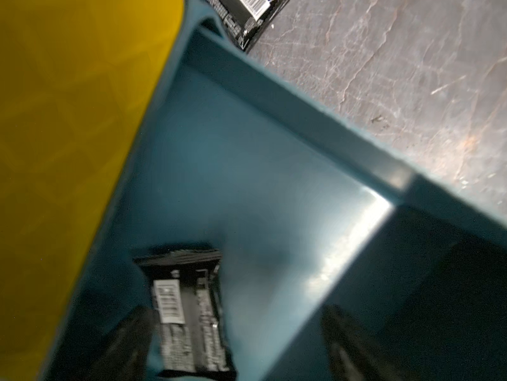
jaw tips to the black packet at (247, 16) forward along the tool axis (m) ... 0.153
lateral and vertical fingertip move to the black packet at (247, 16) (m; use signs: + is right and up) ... [0.010, 0.130]
